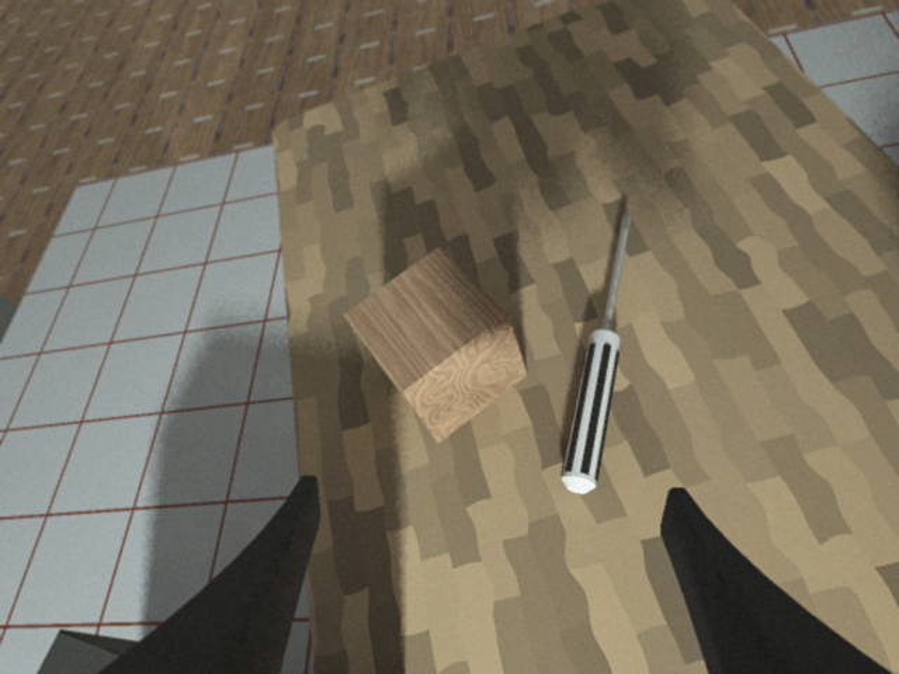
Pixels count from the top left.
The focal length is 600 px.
What's the horizontal offset of the screwdriver from the tool tip in this view? Roughly is fine. Write numbers in words. Right two inches
What horizontal-and-vertical displacement aligns the gripper with pixel (701, 89)? Roughly is fine. Write numbers in words. Right five inches and up three inches
Test item: indicate whether the cube seen at (440, 341) is located left or right of the gripper. Left
Shift needed to aim at pixel (715, 285), excluding any forward motion? Roughly is fine. Write numbers in words. Right four inches and up zero inches
How far left or right of the fingertips is pixel (305, 648)? Roughly is fine. Write numbers in words. Left three inches
Where along the depth axis is the cube seen at (440, 341), counting from the camera? Roughly is fine. Write numbers in words. Nine inches
Measured only along the gripper's pointing direction, how far away from the fingertips is the screwdriver? Roughly is fine. Write numbers in words. Four inches
